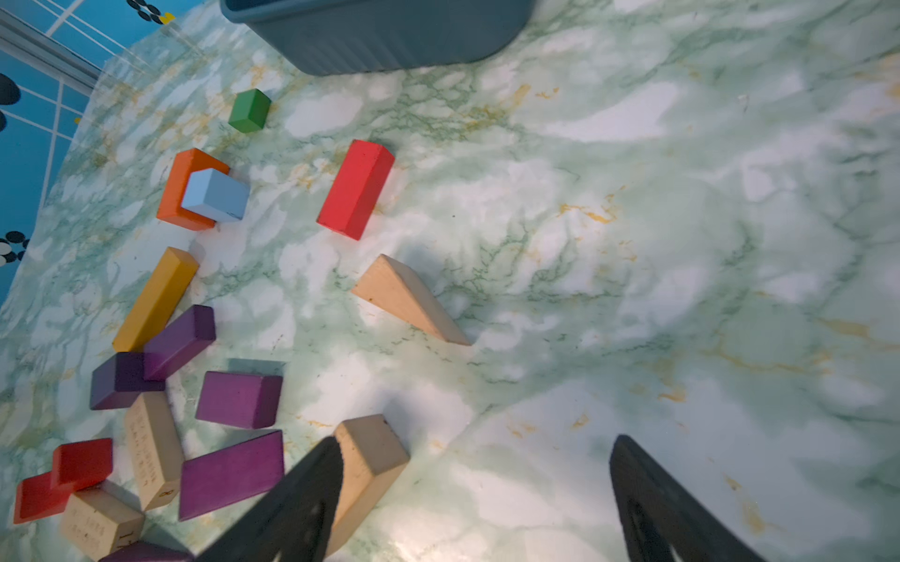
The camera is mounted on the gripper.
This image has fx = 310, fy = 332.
**If the purple brick seen at <242, 471> slid a bit rightward in the camera's view, would the room between it and the gripper become smaller or larger?**
smaller

**Dragging the tan block seen at <151, 436> to the right in the image: away from the centre or toward the centre?**
toward the centre

**If the image were mirrored left to right before planning, on which side, right or left, would the purple brick seen at <242, 471> appear?**
right

**If I crop the image to keep only what lies left of the gripper, will the tan block seen at <151, 436> still be in the crop?**
yes

